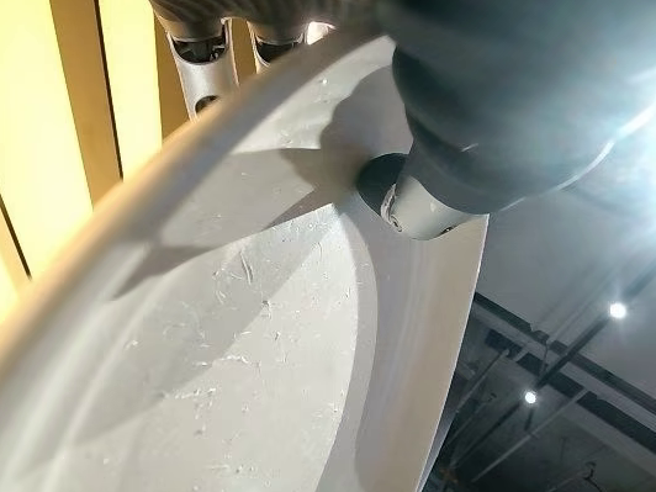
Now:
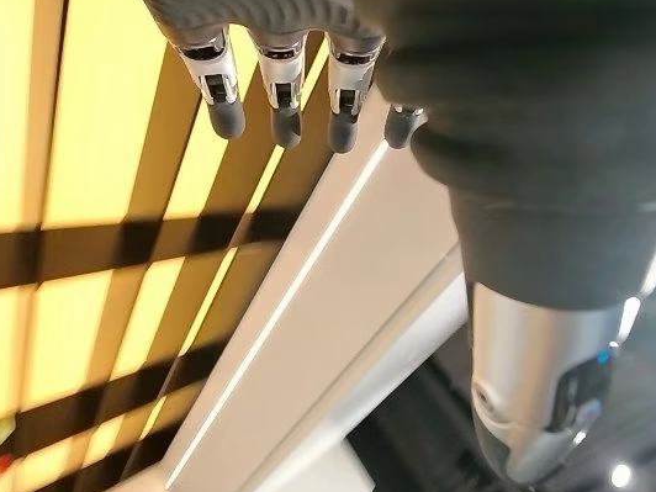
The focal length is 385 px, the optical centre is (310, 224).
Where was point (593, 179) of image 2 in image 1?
moved
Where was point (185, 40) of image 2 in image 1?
on the gripper
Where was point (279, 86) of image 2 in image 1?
moved
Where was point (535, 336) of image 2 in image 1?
moved
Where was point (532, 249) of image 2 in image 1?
on the gripper
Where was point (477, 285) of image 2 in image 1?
on the gripper
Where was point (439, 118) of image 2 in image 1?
on the gripper
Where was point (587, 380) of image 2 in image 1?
on the gripper
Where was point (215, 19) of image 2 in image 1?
on the gripper
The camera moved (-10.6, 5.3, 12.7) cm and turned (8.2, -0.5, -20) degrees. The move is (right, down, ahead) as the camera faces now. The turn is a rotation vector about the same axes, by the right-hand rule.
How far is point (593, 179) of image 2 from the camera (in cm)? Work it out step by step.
Same point in image 1: it moved, so can't triangulate
Depth: about 5.1 cm
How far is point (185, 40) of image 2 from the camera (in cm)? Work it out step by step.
Same point in image 1: it moves with the camera, so can't triangulate
Depth: about 10.4 cm
